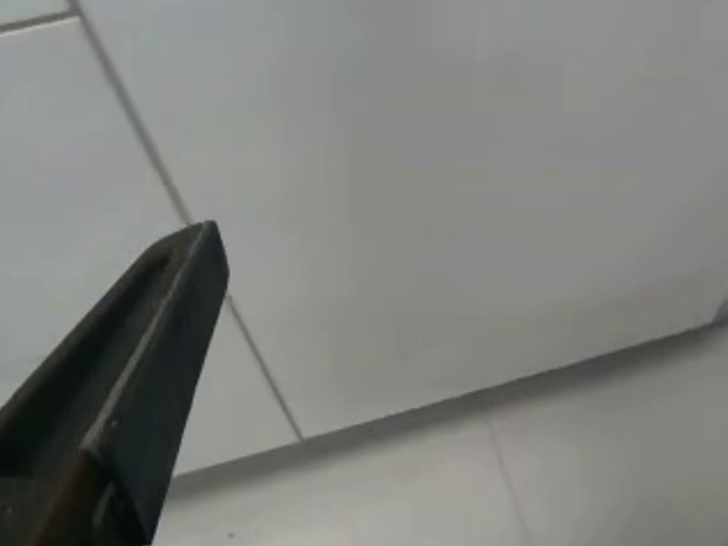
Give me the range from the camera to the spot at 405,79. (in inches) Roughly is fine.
roughly 14 inches
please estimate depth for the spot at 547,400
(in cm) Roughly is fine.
roughly 75 centimeters
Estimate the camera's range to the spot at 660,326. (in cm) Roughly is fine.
roughly 65 centimeters
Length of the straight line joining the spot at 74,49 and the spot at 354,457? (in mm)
roughly 517 millimeters
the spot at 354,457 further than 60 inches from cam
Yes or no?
no
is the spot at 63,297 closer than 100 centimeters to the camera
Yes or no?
yes
